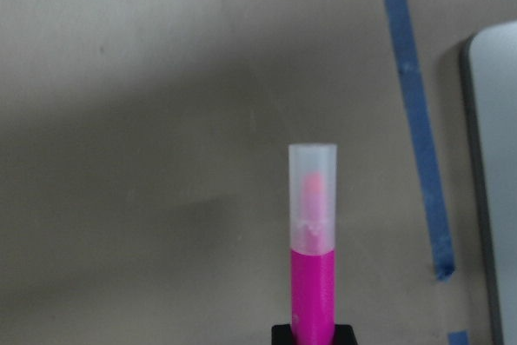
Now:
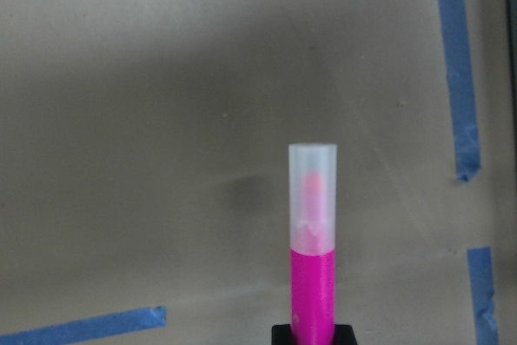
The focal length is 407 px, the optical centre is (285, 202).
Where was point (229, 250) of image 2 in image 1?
[246, 344]
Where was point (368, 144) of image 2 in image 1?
[360, 255]
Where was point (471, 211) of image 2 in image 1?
[449, 303]
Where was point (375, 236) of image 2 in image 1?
[369, 327]
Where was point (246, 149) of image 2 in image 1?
[258, 263]
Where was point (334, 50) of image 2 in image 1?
hidden
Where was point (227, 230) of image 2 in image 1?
[244, 328]
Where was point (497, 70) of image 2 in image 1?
[465, 194]
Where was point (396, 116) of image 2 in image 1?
[383, 232]
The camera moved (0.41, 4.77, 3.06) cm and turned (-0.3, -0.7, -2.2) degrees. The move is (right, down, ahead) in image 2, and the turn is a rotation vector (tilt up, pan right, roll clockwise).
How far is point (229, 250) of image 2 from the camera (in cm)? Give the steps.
In image 1: (246, 344)
Lens distortion: small
Corrected for the turn = (246, 344) rotated by (0.3, 0.7, 2.2) degrees = (246, 340)
Parallax in y = 340 - 250 = 90 px
Pixels from centre = 340 - 202 = 138 px
Depth = (focal length · move down - pixels from centre · move ahead) / parallax = (407 · 4.77 - 138 · 3.06) / 90 = (1941.39 - 422.28) / 90 = 1519.11 / 90 = 16.9 cm
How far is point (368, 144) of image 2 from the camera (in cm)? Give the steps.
In image 1: (360, 255)
Lens distortion: small
Corrected for the turn = (360, 255) rotated by (0.3, 0.7, 2.2) degrees = (363, 256)
Parallax in y = 256 - 144 = 112 px
Pixels from centre = 256 - 202 = 54 px
Depth = (focal length · move down - pixels from centre · move ahead) / parallax = (407 · 4.77 - 54 · 3.06) / 112 = (1941.39 - 165.24) / 112 = 1776.15 / 112 = 15.9 cm
